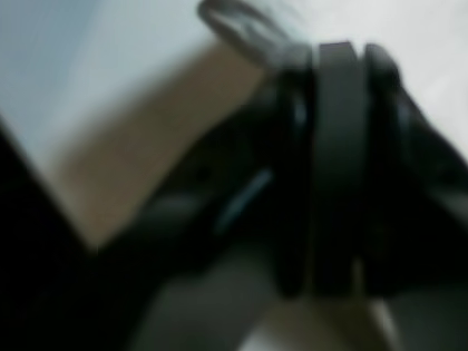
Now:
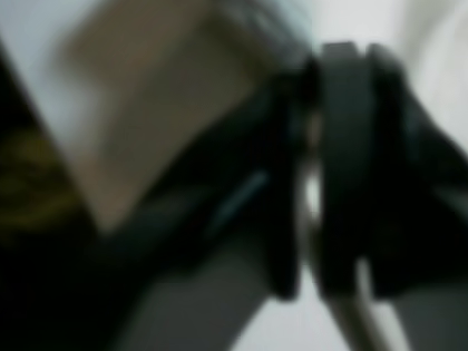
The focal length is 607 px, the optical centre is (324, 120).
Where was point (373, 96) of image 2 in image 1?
on the gripper
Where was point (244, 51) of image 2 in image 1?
hidden
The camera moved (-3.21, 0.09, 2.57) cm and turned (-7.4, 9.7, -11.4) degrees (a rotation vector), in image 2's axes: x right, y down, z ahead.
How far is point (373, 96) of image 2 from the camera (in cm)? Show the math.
Match in image 1: it moves with the camera, so can't triangulate
Estimated depth: about 10.0 cm
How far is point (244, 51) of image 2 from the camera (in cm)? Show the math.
Match in image 1: hidden, so can't triangulate
Estimated depth: about 15.8 cm
